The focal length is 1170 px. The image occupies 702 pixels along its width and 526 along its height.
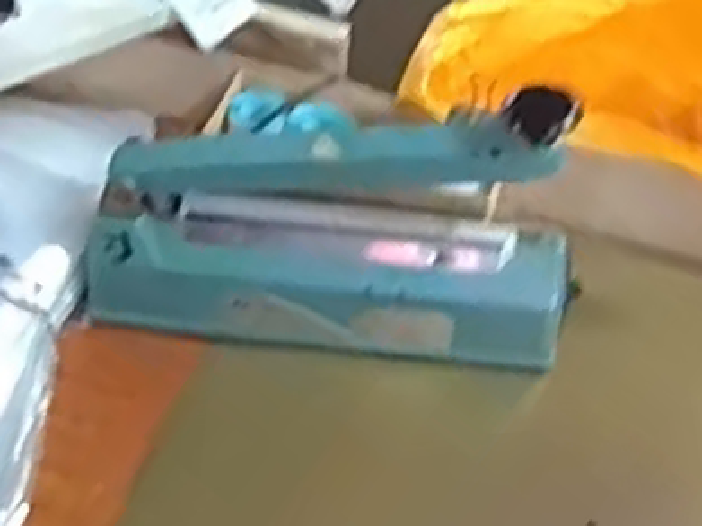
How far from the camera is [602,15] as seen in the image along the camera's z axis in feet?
3.15

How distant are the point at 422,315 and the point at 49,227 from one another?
0.25 metres

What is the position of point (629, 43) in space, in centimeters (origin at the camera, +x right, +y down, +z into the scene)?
(24.5, -19.3, 102.8)

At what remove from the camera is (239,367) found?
2.431 feet

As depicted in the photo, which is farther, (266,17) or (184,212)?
(266,17)

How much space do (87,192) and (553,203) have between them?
1.071ft

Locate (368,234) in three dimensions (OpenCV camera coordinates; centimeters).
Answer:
(1.1, -1.8, 72.9)

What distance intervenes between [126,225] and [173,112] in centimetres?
17.9

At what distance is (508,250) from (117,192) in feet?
0.80

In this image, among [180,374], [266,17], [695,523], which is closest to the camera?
[695,523]

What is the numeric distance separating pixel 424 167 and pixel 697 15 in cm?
42.0

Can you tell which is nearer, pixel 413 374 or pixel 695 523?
pixel 695 523

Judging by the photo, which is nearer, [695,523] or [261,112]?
[695,523]

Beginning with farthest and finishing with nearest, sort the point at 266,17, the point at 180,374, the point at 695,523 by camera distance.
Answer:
the point at 266,17 → the point at 180,374 → the point at 695,523

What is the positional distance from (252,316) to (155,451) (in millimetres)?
104

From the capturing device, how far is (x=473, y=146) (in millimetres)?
679

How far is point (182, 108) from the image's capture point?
0.88 meters

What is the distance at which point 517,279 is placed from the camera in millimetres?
730

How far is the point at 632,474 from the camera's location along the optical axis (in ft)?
2.28

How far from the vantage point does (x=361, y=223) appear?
72.8 centimetres

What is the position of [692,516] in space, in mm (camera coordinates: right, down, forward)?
(197, 146, 677)

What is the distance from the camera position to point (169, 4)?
32.07 inches

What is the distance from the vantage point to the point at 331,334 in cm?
74.6
